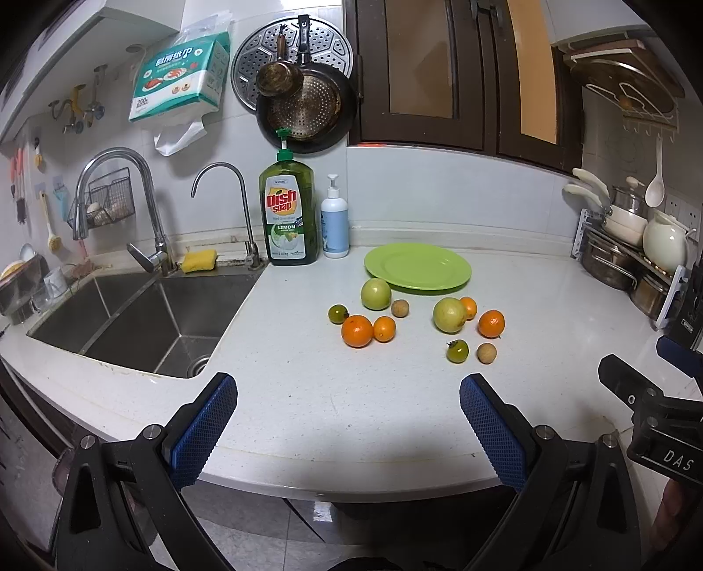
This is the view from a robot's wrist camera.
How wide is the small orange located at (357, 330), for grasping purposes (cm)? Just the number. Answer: 4.2
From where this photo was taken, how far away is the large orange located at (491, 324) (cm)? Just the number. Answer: 34.1
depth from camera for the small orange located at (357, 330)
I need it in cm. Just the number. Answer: 34.0
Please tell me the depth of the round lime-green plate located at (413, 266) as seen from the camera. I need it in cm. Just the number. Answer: 55.1
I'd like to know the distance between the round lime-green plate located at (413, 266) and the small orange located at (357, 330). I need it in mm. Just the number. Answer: 267
